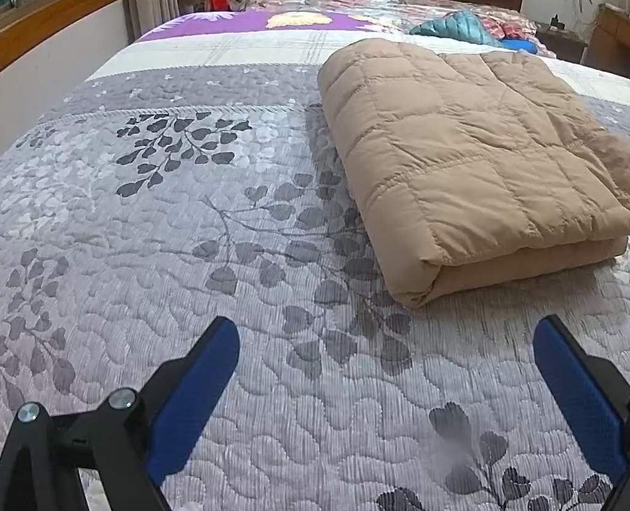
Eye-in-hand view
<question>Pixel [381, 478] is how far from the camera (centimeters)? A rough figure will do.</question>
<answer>18 cm, roughly.</answer>
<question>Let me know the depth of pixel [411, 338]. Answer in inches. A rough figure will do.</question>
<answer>I'd say 9 in.</answer>
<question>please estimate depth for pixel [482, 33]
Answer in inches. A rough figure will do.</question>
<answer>It's roughly 46 in from the lens.</answer>
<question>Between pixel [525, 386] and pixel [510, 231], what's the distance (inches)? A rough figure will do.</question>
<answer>Roughly 4 in in a straight line.</answer>
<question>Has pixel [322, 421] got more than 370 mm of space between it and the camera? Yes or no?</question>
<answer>no</answer>
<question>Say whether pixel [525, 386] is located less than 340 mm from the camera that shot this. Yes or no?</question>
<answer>yes</answer>
